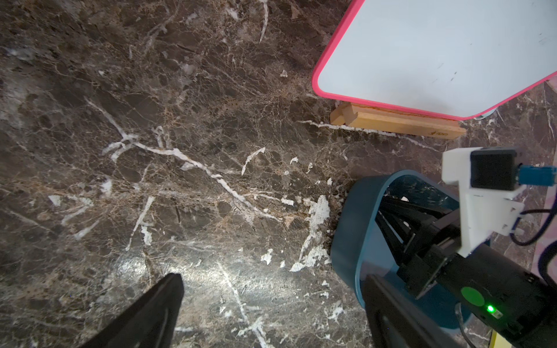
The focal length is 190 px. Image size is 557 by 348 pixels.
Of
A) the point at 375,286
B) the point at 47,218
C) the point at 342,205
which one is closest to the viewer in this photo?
the point at 375,286

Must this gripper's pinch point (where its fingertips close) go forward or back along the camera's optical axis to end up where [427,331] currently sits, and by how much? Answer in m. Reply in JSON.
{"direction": "back", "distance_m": 0.035}

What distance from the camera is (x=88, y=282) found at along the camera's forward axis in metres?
0.185

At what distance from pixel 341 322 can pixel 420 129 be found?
274mm

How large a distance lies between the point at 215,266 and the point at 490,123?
564 millimetres

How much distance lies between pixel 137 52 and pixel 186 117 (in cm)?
7.1

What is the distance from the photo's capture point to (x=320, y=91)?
197mm

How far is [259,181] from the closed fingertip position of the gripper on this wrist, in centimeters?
14.8

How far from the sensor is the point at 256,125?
233 millimetres

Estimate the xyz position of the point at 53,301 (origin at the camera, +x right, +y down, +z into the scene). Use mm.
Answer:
(-199, 109, 177)

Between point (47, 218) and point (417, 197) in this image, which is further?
point (417, 197)

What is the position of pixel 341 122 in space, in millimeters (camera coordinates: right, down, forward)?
(93, -64, 262)

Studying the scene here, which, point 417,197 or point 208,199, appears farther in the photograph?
point 417,197

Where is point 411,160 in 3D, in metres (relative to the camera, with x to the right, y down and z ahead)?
(0.231, -0.020, 0.322)

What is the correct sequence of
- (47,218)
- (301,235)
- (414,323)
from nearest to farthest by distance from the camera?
(414,323), (47,218), (301,235)

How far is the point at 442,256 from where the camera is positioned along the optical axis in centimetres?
18.0

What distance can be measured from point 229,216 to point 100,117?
15.4cm

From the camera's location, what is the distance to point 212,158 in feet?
0.715

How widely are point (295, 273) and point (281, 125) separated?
18.2 cm

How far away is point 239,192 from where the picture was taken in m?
0.229

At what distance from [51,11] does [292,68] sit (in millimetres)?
231

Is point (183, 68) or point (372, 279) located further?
point (183, 68)

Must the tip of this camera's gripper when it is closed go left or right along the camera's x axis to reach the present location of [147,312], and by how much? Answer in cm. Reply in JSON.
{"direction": "left", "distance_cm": 4.6}

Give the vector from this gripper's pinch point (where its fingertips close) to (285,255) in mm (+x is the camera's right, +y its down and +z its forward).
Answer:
(17, 48, 157)

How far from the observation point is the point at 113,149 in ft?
0.615

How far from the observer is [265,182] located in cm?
23.9

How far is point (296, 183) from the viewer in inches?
9.98
